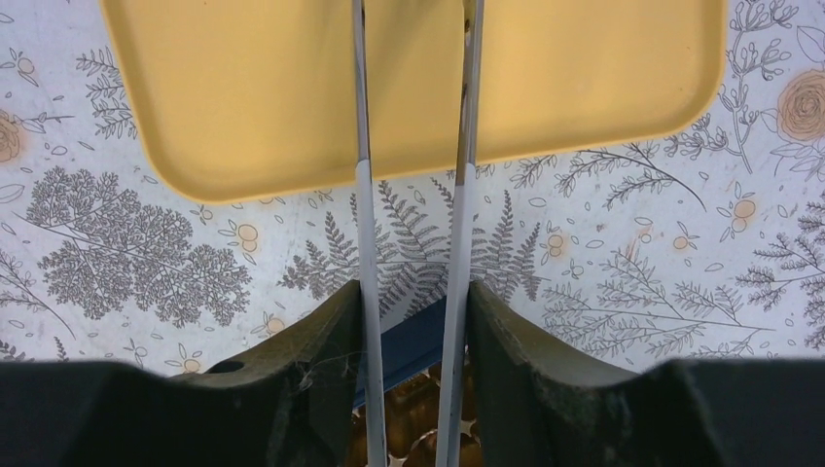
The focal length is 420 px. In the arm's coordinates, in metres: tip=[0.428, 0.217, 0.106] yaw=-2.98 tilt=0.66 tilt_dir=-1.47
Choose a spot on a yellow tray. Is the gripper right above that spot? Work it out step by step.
Yellow tray: pixel (602, 68)
Going straight down, the gripper lands at: (409, 233)
Gap right in the picture ≈ 0.106 m
Gap up in the picture ≈ 0.091 m
Picture right, in the arm's axes = (cos(yaw), sin(yaw)) = (cos(-2.98), sin(-2.98)) = (-0.987, -0.161)
Picture up, in the arm's axes = (-sin(yaw), cos(yaw)) = (0.161, -0.987)
Move = gap right × picture right + gap up × picture up = 0.106 × (-0.987, -0.161) + 0.091 × (0.161, -0.987) = (-0.090, -0.107) m
New position = tip + move = (0.428, 0.217) + (-0.090, -0.107) = (0.338, 0.110) m
Distance to move = √((-0.090)² + (-0.107)²) = 0.140 m
Lined up (within 0.02 m)? 0.140 ≥ 0.02, so no
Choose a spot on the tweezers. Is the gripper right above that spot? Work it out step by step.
Tweezers: pixel (450, 372)
Going straight down, the gripper lands at: (409, 233)
Gap right in the picture ≈ 0.010 m
Gap up in the picture ≈ -0.018 m
Picture right, in the arm's axes = (cos(yaw), sin(yaw)) = (cos(-2.98), sin(-2.98)) = (-0.987, -0.161)
Picture up, in the arm's axes = (-sin(yaw), cos(yaw)) = (0.161, -0.987)
Move = gap right × picture right + gap up × picture up = 0.010 × (-0.987, -0.161) + (-0.018) × (0.161, -0.987) = (-0.013, 0.016) m
New position = tip + move = (0.428, 0.217) + (-0.013, 0.016) = (0.415, 0.233) m
Distance to move = √((-0.013)² + 0.016²) = 0.021 m
Lined up (within 0.02 m)? 0.021 ≥ 0.02, so no
